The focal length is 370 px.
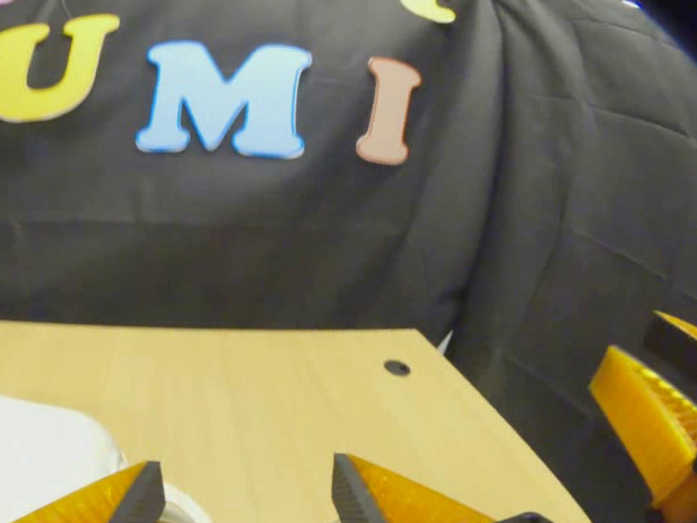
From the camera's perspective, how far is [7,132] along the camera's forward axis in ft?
1.429

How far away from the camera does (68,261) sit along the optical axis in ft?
1.858

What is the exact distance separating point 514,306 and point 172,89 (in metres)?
0.971

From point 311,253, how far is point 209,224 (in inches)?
8.85

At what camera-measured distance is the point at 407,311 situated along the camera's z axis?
91.6cm

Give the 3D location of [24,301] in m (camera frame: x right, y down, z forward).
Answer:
(-0.683, 0.079, 0.538)

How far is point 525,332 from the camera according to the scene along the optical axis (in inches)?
35.28

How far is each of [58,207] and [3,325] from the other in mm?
321

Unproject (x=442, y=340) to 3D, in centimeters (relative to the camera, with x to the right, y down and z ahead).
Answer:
(27.8, 24.5, 99.7)

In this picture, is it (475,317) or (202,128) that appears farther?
(475,317)

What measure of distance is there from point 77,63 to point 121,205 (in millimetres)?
357

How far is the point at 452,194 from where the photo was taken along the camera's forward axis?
0.862 metres

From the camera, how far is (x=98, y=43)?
17.88 inches

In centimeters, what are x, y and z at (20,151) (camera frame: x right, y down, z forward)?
(-61.0, -28.1, 46.3)

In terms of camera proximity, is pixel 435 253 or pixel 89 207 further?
pixel 435 253

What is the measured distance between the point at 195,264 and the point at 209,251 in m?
0.042

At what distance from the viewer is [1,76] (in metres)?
0.375

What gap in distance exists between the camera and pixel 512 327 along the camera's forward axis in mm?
902

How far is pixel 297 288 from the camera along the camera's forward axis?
780mm

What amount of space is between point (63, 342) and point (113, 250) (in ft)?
1.042

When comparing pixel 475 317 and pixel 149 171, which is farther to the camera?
pixel 475 317
